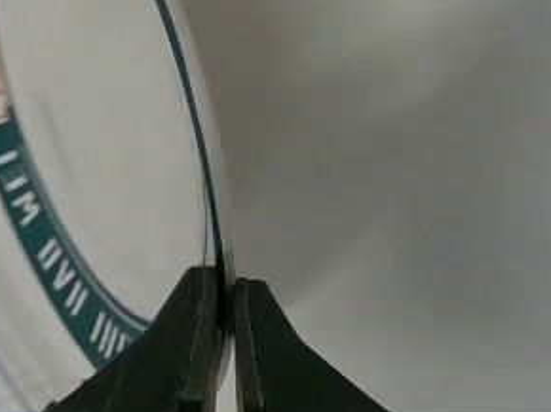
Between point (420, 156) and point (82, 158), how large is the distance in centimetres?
10.3

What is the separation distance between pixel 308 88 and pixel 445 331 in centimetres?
8.1

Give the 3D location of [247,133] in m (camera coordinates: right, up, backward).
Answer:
(-0.009, 0.022, -0.225)

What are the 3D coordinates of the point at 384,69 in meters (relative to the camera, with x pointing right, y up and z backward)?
(0.029, 0.036, -0.199)

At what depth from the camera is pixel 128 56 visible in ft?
0.678

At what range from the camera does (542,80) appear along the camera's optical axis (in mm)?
183

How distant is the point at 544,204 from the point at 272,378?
4.94 inches

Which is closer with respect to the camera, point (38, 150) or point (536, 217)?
point (536, 217)

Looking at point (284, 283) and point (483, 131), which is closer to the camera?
point (483, 131)

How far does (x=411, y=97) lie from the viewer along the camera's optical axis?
199 mm

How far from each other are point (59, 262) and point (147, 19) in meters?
0.094

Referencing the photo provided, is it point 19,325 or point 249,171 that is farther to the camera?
point 19,325

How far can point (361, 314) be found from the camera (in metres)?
0.233

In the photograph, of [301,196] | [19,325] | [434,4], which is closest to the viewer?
[434,4]

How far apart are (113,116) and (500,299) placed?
4.81 inches

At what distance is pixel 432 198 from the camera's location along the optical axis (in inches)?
8.16

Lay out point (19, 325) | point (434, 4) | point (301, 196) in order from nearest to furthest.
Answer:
point (434, 4)
point (301, 196)
point (19, 325)

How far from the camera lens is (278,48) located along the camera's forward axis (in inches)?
8.25

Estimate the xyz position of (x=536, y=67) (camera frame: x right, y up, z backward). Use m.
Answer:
(0.063, 0.034, -0.182)

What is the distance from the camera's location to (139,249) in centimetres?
23.3

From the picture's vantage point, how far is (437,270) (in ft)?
0.706

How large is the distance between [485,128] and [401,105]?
0.88 inches

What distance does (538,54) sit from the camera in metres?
0.181
